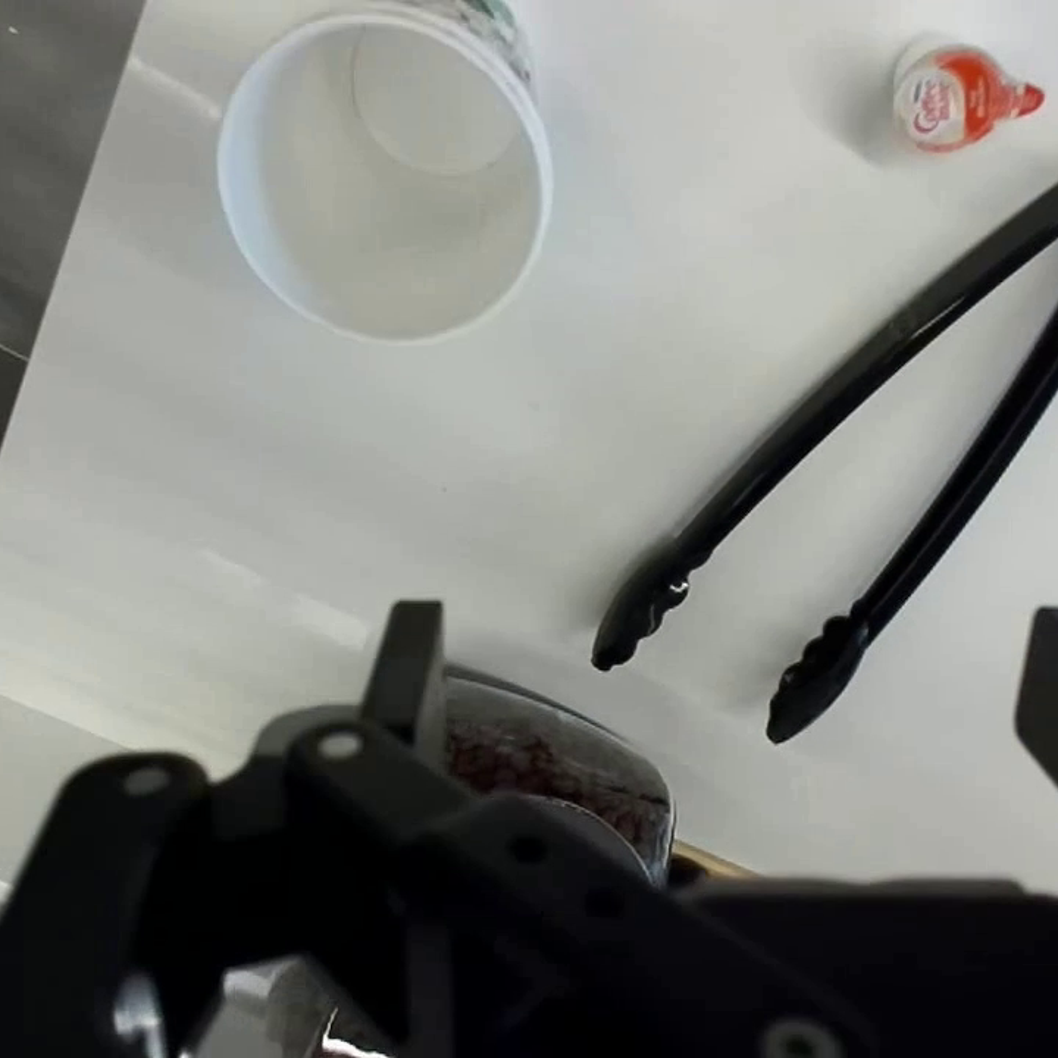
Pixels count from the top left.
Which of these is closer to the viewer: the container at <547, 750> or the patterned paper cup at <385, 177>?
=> The patterned paper cup
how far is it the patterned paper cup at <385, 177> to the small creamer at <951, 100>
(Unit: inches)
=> 7.4 inches
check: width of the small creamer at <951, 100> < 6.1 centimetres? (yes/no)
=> Yes
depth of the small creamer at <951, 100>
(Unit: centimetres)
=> 34.9 centimetres
